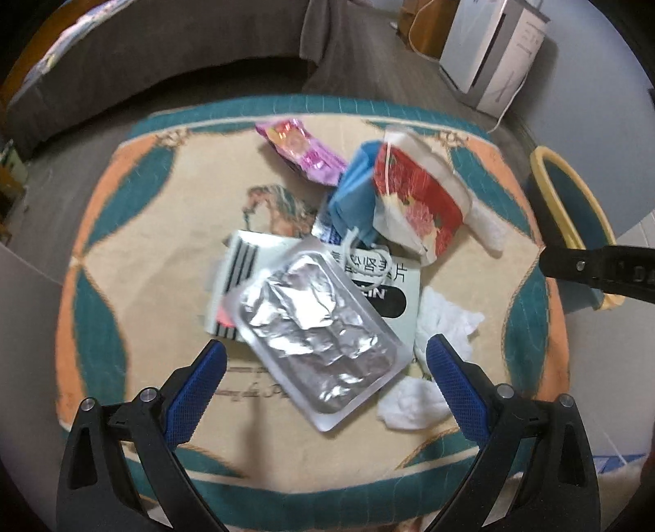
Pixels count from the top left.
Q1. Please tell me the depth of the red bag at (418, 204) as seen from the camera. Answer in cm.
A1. 16.2

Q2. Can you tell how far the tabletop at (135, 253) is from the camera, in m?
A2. 0.171

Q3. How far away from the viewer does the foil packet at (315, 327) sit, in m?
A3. 0.131

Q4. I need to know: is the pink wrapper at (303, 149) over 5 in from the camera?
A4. Yes

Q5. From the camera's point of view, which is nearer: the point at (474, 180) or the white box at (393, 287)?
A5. white box at (393, 287)

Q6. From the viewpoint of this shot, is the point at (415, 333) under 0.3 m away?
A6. Yes

